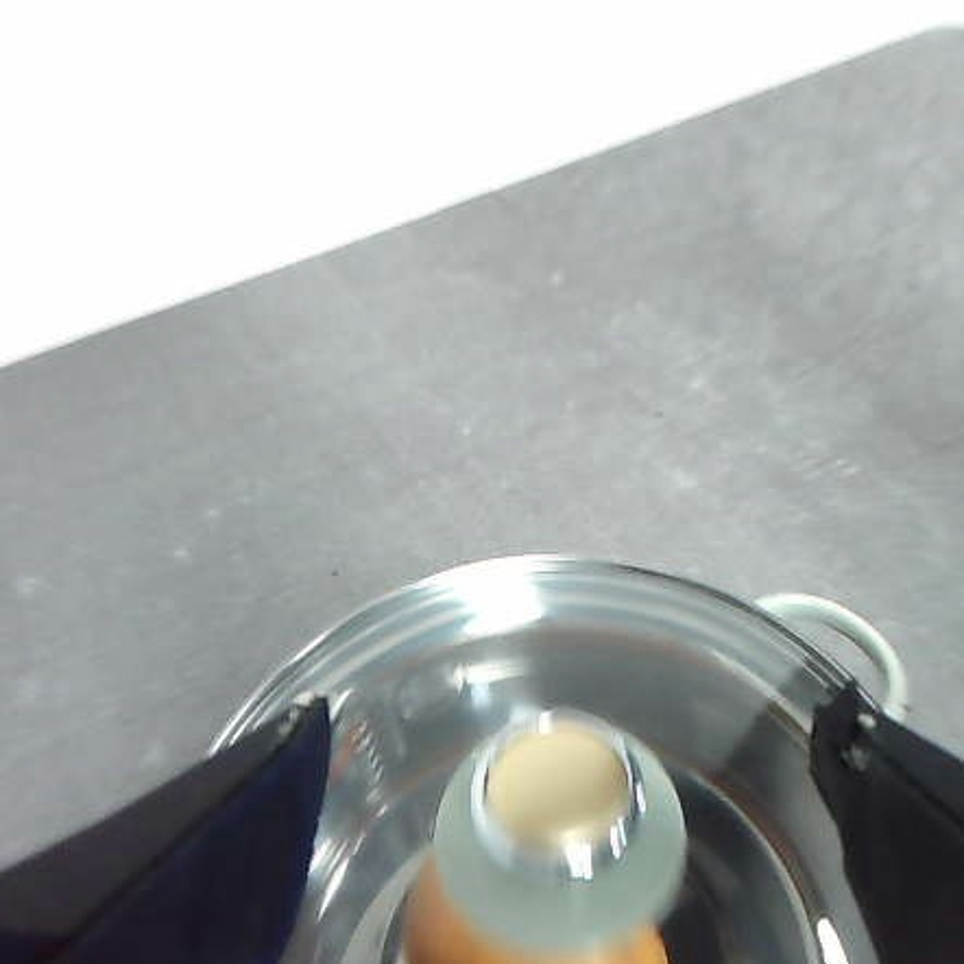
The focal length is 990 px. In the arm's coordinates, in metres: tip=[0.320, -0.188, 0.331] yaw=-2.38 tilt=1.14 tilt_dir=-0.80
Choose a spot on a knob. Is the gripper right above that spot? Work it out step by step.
Knob: at (559, 805)
Spot straight below the gripper: below the picture
Offset right in the picture ≈ -0.007 m
Offset up in the picture ≈ 0.054 m
Picture right, in the arm's axes = (cos(yaw), sin(yaw)) = (cos(-2.38), sin(-2.38)) = (-0.724, -0.690)
Picture up, in the arm's axes = (-sin(yaw), cos(yaw)) = (0.690, -0.724)
Move = offset right * picture right + offset up * picture up = -0.007 * (-0.724, -0.690) + 0.054 * (0.690, -0.724) = (0.042, -0.034) m
Goal = tip + move = (0.320, -0.188) + (0.042, -0.034) = (0.362, -0.222) m
Distance to move = sqrt(0.042^2 + (-0.034)^2) = 0.054 m
Lined up (within 0.02 m)? 0.054 >= 0.02, so no
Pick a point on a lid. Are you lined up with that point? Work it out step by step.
Lid: at (712, 699)
Spot straight below the gripper: below the picture
Offset right in the picture ≈ 0.048 m
Offset up in the picture ≈ 0.143 m
Picture right, in the arm's axes = (cos(yaw), sin(yaw)) = (cos(-2.38), sin(-2.38)) = (-0.724, -0.690)
Picture up, in the arm's axes = (-sin(yaw), cos(yaw)) = (0.690, -0.724)
Move = offset right * picture right + offset up * picture up = 0.048 * (-0.724, -0.690) + 0.143 * (0.690, -0.724) = (0.064, -0.137) m
Goal = tip + move = (0.320, -0.188) + (0.064, -0.137) = (0.384, -0.325) m
Distance to move = sqrt(0.064^2 + (-0.137)^2) = 0.151 m
Lined up (within 0.02 m)? 0.151 >= 0.02, so no
